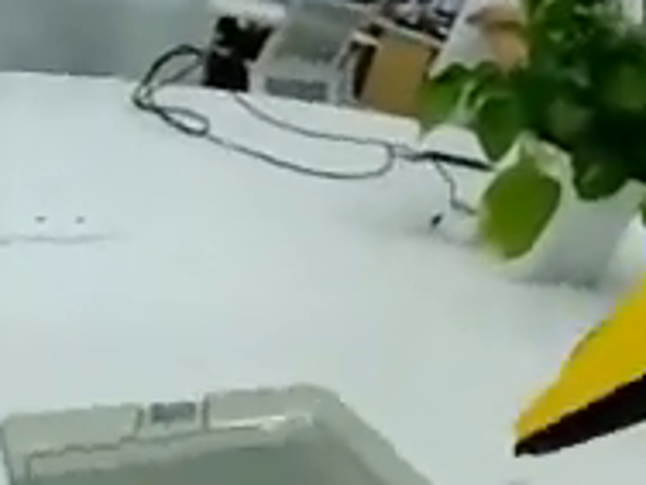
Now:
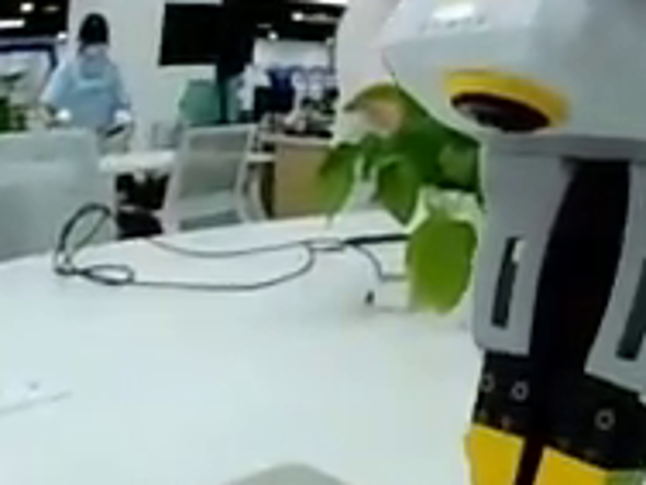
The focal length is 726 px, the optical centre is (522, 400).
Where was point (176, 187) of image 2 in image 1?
[275, 45]
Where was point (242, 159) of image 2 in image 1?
[347, 36]
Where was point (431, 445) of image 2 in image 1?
[462, 407]
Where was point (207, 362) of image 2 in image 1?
[260, 244]
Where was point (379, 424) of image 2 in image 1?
[413, 363]
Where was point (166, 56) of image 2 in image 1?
out of view
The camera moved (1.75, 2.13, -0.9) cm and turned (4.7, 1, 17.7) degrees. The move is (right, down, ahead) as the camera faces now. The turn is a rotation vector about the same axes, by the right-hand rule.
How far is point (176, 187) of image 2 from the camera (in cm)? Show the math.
Match in image 1: (275, 45)
Lens distortion: too large to triangulate
Depth ≈ 258.5 cm
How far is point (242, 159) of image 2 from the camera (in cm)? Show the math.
Match in image 1: (347, 36)
Lens distortion: too large to triangulate
Depth ≈ 284.1 cm
